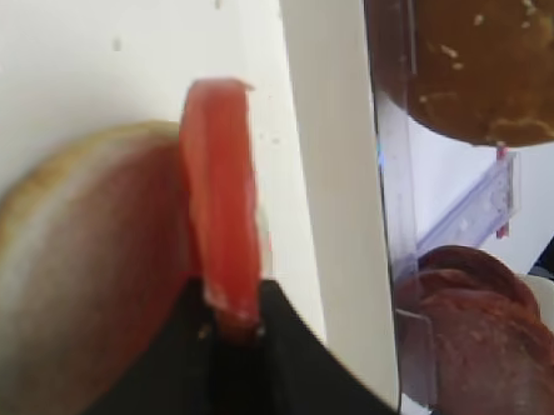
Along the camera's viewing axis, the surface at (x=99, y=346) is 12.9 cm out.
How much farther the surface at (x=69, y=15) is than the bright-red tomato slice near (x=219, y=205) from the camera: 3.2 cm.
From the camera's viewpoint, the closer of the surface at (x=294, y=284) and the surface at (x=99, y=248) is the surface at (x=99, y=248).
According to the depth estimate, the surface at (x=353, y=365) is 23.8 cm from the camera.
